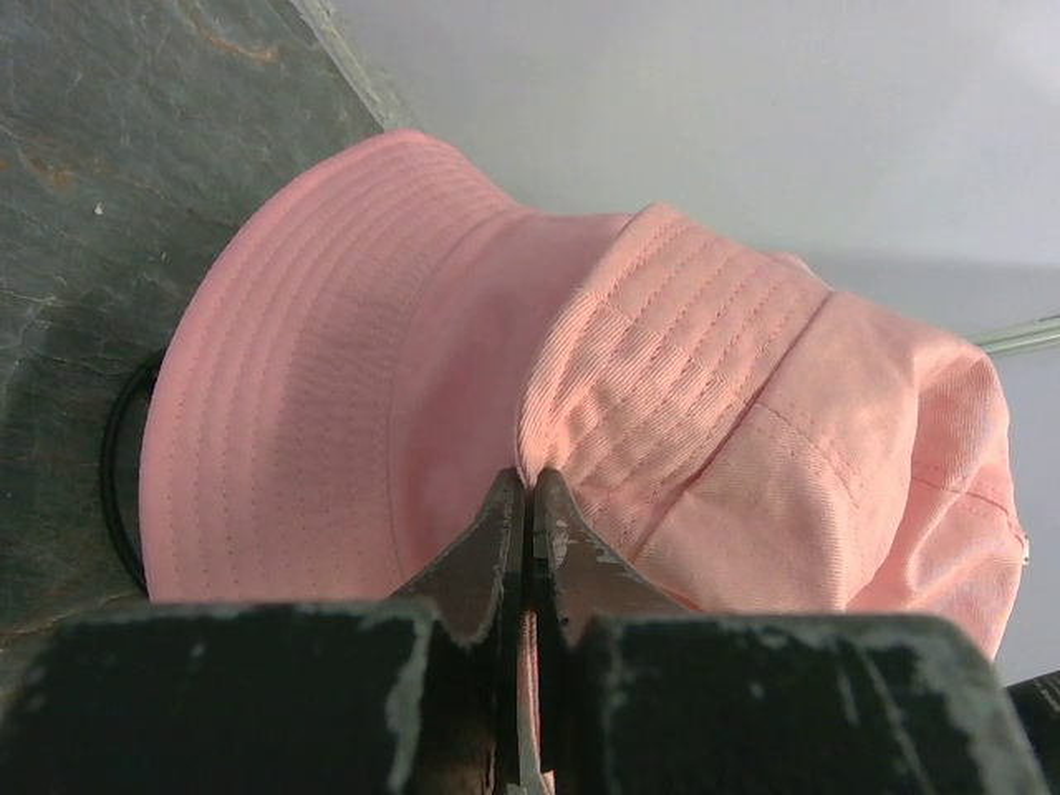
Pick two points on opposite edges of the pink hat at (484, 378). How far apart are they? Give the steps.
True size ≈ 22.0 cm
Edges: (165, 358), (1005, 411)
Size in pixels = √((1005 - 165)² + (411 - 358)²) = 842 px
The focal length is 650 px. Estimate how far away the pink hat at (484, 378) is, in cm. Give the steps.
Distance from the camera = focal length · true size / size in pixels = 650 · 22.0 / 842 = 17.0 cm
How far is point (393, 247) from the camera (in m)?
0.201
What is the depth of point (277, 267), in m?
0.184
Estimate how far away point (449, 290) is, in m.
0.190
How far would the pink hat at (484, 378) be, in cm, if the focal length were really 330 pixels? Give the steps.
Distance from the camera = focal length · true size / size in pixels = 330 · 22.0 / 842 = 8.6 cm
